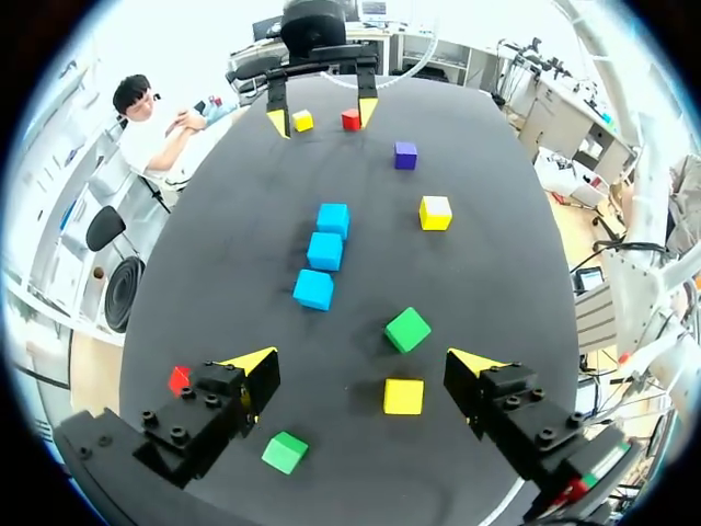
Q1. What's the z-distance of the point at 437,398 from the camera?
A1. 19.3 centimeters.

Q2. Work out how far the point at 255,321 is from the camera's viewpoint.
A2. 23.3 centimeters.

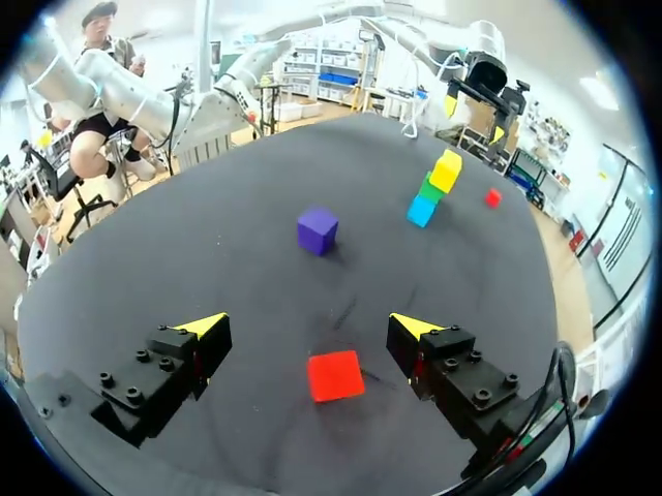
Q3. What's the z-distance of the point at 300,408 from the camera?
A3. 11.8 centimeters.

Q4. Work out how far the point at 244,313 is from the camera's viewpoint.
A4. 16.5 centimeters.

